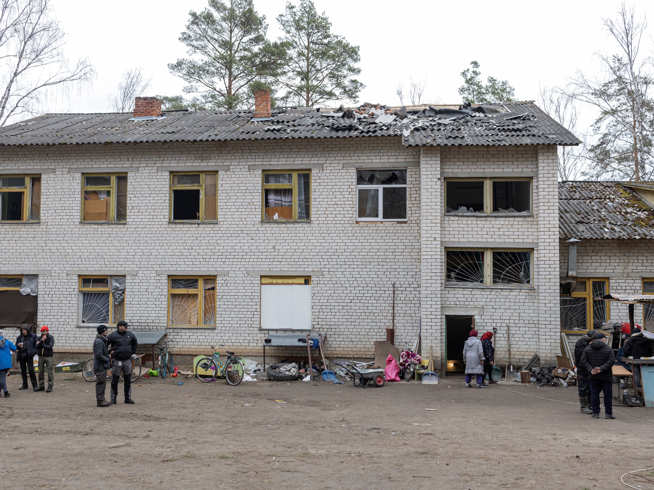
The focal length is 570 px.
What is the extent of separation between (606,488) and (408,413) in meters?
4.75

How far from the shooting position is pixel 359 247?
15701 millimetres

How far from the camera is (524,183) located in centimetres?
1547

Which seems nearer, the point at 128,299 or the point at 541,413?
the point at 541,413

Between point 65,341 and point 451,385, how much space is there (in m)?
10.7

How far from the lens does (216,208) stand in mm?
16188

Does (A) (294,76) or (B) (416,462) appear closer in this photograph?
(B) (416,462)

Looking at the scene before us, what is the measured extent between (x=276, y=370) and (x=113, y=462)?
8.02 metres

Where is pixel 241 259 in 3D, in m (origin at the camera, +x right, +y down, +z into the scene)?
(-2.39, 0.39, 15.89)

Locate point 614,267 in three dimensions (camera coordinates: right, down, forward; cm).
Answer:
(784, 62, 1583)

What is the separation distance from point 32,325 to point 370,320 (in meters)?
9.62

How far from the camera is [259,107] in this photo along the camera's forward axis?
18.2m

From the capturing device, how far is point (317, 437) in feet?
27.7

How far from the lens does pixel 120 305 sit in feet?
53.3

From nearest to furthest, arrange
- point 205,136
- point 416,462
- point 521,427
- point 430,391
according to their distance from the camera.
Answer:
1. point 416,462
2. point 521,427
3. point 430,391
4. point 205,136

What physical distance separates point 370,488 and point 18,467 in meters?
4.13

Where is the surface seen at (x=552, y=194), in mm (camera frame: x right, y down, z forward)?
(5843, -1311, 14989)

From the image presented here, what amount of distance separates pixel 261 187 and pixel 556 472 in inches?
441

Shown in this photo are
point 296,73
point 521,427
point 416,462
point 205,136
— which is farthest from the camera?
point 296,73

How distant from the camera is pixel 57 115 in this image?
66.6 feet

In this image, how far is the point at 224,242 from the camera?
15961 mm

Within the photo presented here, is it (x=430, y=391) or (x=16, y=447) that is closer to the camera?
(x=16, y=447)

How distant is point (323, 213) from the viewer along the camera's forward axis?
15823mm
